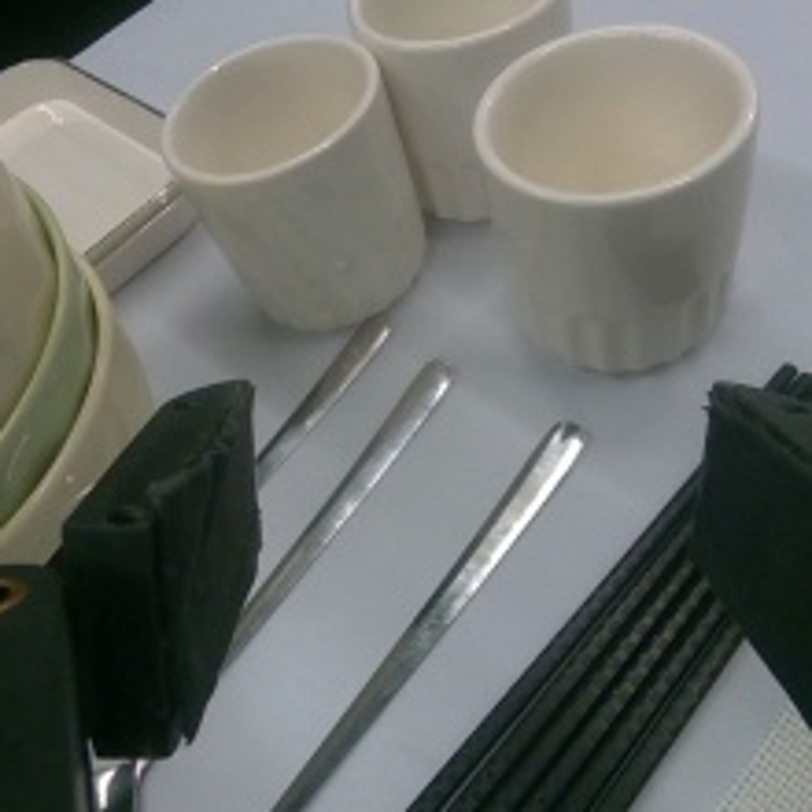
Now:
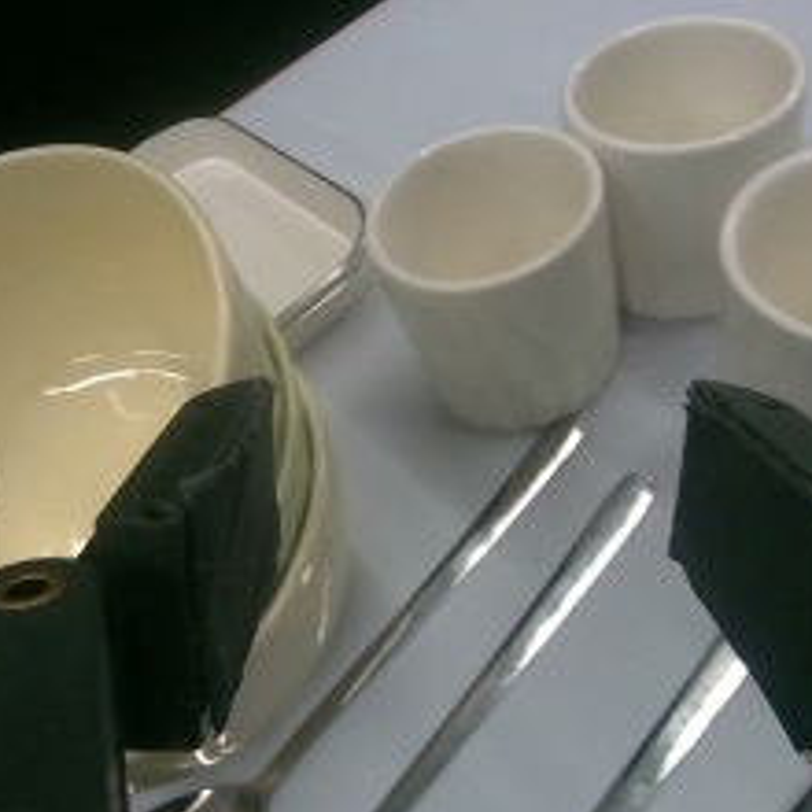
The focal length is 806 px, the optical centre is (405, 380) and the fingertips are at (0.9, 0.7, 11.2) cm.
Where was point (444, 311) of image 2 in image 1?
[246, 215]
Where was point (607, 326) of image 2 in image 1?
[409, 228]
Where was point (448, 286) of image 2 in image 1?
[231, 178]
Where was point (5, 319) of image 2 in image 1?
out of view
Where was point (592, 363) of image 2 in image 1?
[395, 262]
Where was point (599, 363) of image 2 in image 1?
[404, 263]
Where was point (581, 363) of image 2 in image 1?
[382, 261]
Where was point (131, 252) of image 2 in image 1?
out of view
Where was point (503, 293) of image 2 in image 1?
[293, 188]
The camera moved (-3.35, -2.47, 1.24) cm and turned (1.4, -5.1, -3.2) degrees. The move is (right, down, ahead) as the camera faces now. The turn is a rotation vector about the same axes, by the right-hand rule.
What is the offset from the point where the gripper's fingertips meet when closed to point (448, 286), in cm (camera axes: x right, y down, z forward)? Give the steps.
Same point in image 1: (231, 178)
Lens distortion: small
Without the rotation = (231, 178) rotated by (-1.4, 5.1, 3.2) degrees = (316, 194)
Shift in x = 316 - 448 = -132 px
Pixels from centre = 316 - 405 = -89 px
Depth = (focal length * move right - pixels from centre * move ahead) / shift = (806 * (-3.35) - (-89) * 1.24) / (-132) = (-2700.1 - (-110.36)) / (-132) = -2589.74 / (-132) = 19.6 cm
Right of the camera = (x - centre x) * depth / focal length = (448 - 405) * 19.6 / 806 = 1.0 cm
Down from the camera = (y - centre y) * depth / focal length = (286 - 380) * 19.6 / 806 = -2.3 cm
Offset = (right, down, depth) - fingertips = (1.0, -2.3, 19.6) - (0.9, 0.7, 11.2) = (0.1, -3.0, 8.4) cm
Would the fingertips close on that exact spot? no
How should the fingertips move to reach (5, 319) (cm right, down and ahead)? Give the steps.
Same point in image 1: out of view, so can't triangulate
Estimated depth ≈ 19.8 cm
Right of the camera = (x - centre x) * depth / focal length = (5 - 405) * 19.8 / 806 = -9.8 cm
Down from the camera = (y - centre y) * depth / focal length = (319 - 380) * 19.8 / 806 = -1.5 cm
Offset = (right, down, depth) - fingertips = (-9.8, -1.5, 19.8) - (0.9, 0.7, 11.2) = (-10.7, -2.2, 8.6) cm
Would the fingertips close on that exact spot? no
